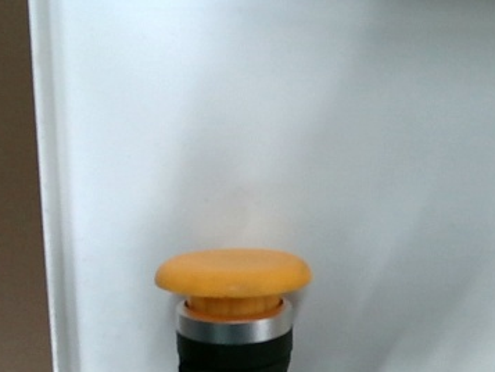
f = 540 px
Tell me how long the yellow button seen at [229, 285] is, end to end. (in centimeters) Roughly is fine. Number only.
4
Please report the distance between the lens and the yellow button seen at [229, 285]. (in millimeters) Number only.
138
